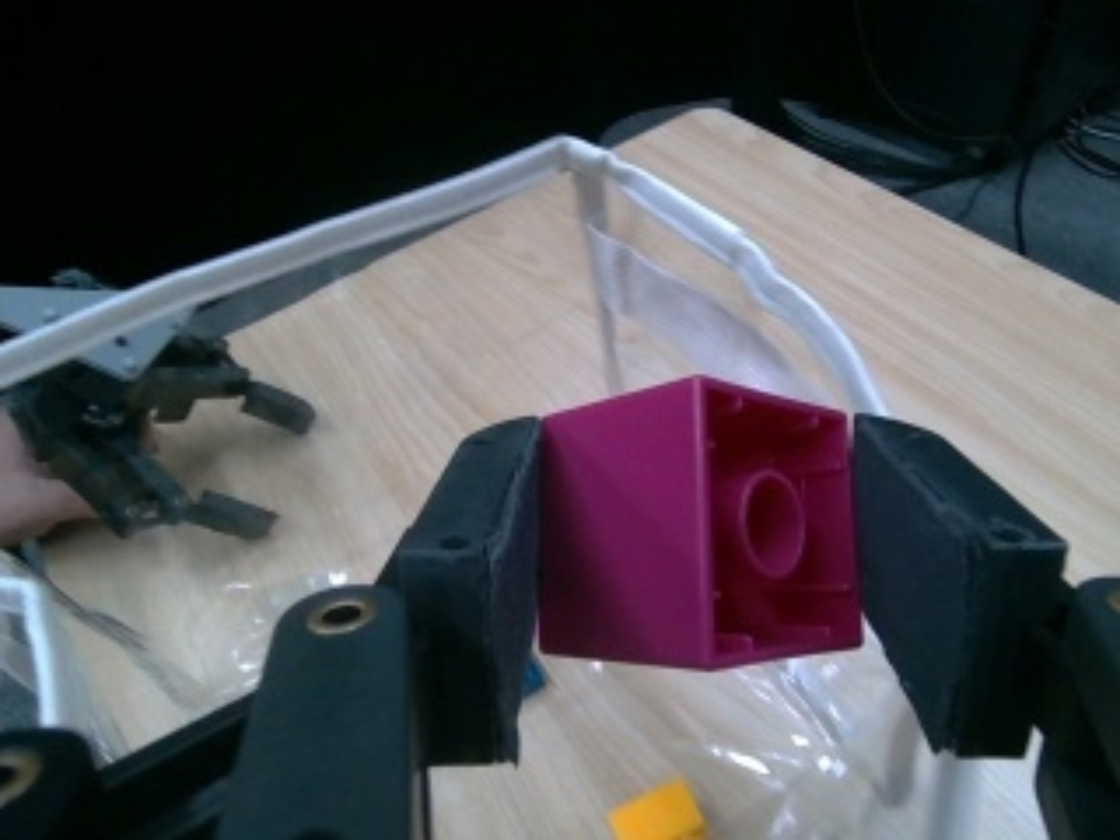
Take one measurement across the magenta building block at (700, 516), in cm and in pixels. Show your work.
Actual size ≈ 3.3 cm
Edges: (700, 379), (700, 666)
Apparent size = 666 - 379 = 287 px
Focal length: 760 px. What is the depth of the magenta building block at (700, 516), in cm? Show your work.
Depth = focal length × actual size / apparent size = 760 × 3.3 / 287 = 8.7 cm
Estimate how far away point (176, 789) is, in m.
0.062
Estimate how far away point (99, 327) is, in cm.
22.0
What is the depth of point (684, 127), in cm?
66.9
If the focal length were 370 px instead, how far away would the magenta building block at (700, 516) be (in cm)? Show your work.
Depth = focal length × actual size / apparent size = 370 × 3.3 / 287 = 4.3 cm
